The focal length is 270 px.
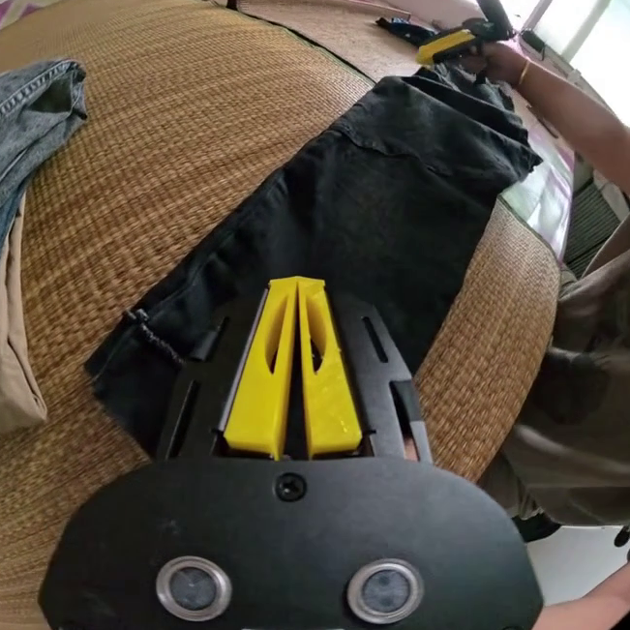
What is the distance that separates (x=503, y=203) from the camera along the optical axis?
367 millimetres

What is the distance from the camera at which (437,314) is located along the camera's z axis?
24.5 cm

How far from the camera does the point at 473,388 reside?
0.775 ft

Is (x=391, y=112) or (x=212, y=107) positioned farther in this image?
(x=391, y=112)

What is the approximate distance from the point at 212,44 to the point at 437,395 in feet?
2.147

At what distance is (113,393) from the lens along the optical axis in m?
0.134

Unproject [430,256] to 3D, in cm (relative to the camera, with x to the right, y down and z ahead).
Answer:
(11.9, -5.6, 26.2)

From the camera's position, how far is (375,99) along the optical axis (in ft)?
1.116

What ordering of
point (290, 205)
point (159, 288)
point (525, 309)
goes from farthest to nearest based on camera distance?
point (525, 309) > point (290, 205) > point (159, 288)

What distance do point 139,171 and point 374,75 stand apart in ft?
1.673

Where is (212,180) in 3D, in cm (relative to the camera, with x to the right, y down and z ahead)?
(-10.1, -13.0, 23.5)

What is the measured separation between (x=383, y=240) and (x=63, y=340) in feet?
0.980

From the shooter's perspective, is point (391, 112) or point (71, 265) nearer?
point (71, 265)

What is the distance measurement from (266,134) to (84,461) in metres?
0.369

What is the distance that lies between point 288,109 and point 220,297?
0.935 ft

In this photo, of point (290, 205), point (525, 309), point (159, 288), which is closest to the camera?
point (159, 288)

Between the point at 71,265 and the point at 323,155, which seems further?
the point at 323,155

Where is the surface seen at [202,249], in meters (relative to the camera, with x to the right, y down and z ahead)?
(-0.083, -0.048, 0.188)

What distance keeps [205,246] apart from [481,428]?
0.291 metres

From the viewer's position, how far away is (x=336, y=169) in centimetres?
26.6

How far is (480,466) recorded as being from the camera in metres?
0.211

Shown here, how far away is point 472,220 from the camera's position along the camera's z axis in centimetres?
29.7

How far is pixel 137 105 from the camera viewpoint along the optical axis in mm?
239
